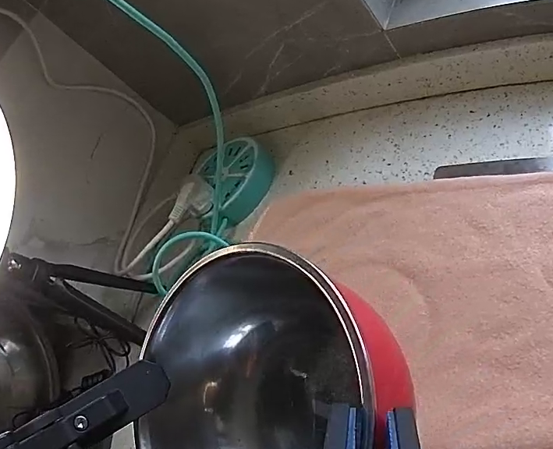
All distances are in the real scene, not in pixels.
The distance separating the spot at x=122, y=51 and the spot at x=253, y=447 is roughly 539 mm.
The estimated distance from the spot at x=236, y=209 to the spot at x=237, y=20 is 206 mm.
Measured from the camera, the spot at x=377, y=201 is 390 mm away.
Of the two, the spot at x=236, y=209 and the spot at x=456, y=100, the one nearest the camera is the spot at x=456, y=100.
Of the spot at x=237, y=20 and the spot at x=122, y=51, the more remote from the camera is the spot at x=122, y=51.
The camera sees the spot at x=253, y=447 at a depth of 168 mm.
Along the camera's viewing axis, the spot at x=441, y=61 is 419 mm out.
The direct distance between the spot at x=377, y=201 and the spot at x=441, y=61 works out to 157 mm.
